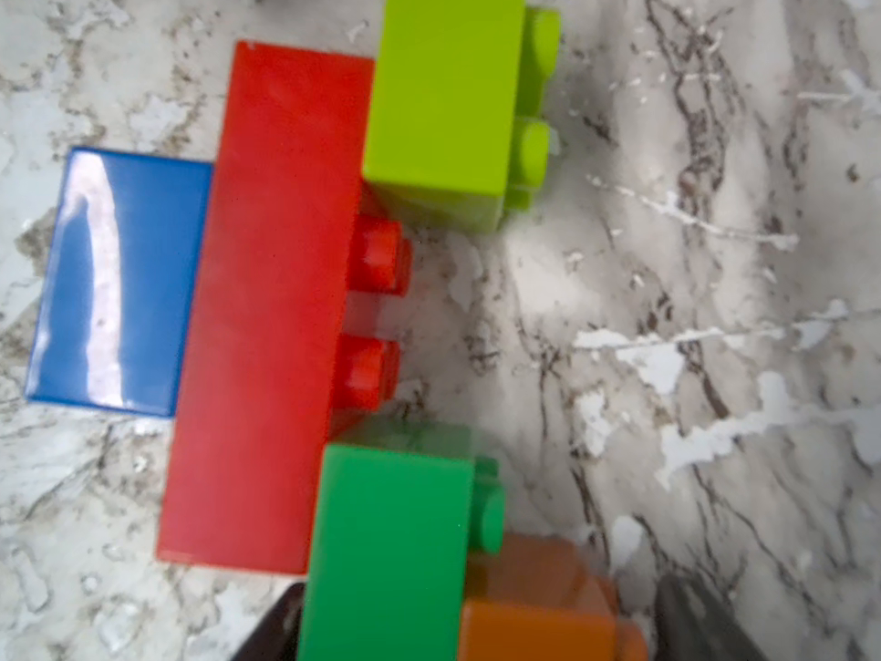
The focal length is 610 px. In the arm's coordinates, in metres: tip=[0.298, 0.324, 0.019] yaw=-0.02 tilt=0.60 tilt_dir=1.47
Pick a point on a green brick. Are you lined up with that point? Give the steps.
Green brick: pixel (409, 506)
Spot straight below the gripper: (481, 622)
Error right in the picture ~ -0.010 m
Error up in the picture ~ 0.021 m
Picture right, in the arm's axes = (cos(yaw), sin(yaw)) = (cos(-0.02), sin(-0.02)) = (1.000, -0.020)
Picture up, in the arm's axes = (-sin(yaw), cos(yaw)) = (0.020, 1.000)
Move = error right * picture right + error up * picture up = -0.010 * (1.000, -0.020) + 0.021 * (0.020, 1.000) = (-0.010, 0.021) m
New position = tip + move = (0.298, 0.324) + (-0.010, 0.021) = (0.288, 0.345) m
Distance to move = sqrt((-0.010)**2 + 0.021**2) = 0.023 m
Lined up (within 0.02 m)? 0.023 >= 0.02, so no
